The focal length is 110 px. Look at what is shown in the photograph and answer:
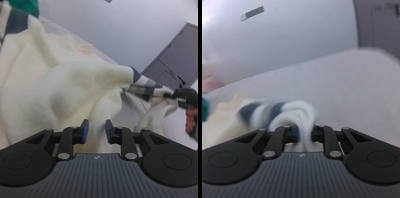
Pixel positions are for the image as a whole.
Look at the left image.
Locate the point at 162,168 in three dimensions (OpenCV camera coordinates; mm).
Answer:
(34, 37, 46)

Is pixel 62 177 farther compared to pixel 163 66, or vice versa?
pixel 163 66

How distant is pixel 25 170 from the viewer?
0.138ft

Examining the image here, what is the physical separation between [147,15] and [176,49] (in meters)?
0.768

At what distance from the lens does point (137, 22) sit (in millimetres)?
1403

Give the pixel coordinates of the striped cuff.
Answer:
[145, 88]

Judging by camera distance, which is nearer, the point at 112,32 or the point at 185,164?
the point at 185,164

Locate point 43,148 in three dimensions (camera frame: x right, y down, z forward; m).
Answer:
(-0.037, 0.033, 0.065)

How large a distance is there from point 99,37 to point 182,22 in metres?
1.693

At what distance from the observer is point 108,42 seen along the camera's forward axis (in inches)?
62.53

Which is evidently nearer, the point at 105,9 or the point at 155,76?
the point at 105,9

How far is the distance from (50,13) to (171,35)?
6.693ft

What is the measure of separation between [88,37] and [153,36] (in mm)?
1084

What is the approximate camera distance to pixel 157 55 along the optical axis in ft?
5.920

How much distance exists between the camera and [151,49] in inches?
67.58

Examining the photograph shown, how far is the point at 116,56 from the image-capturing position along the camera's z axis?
174.8 centimetres

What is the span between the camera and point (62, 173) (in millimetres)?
47

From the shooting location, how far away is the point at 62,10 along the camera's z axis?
3.896 feet
